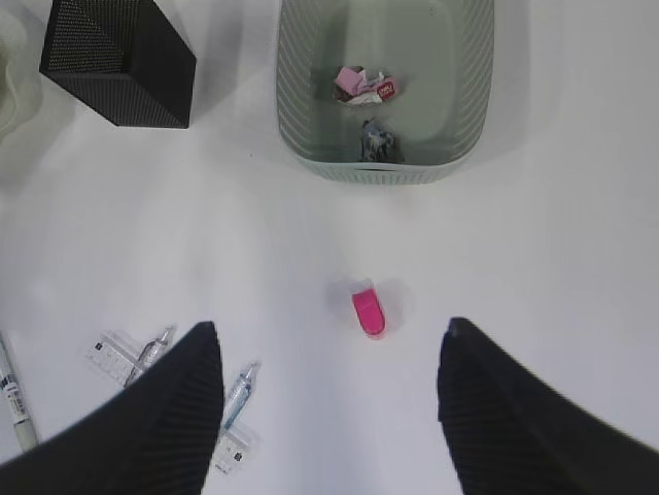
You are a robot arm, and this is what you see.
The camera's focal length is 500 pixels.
**Question:** If the robot picked up the pen holder at (115, 54), which way would it have to carry it in the image to reach the pink sharpener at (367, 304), down or up?
**Answer:** down

**Question:** Can you tell me if the pen holder at (115, 54) is right or left of the pink sharpener in this shot?
**Answer:** left

**Question:** Which direction, right or left, gets the pen holder at (115, 54) over to the basket at (434, 43)?
**Answer:** right

**Question:** From what you can see on screen, is the basket at (434, 43) up or down from the pink sharpener?
**Answer:** up

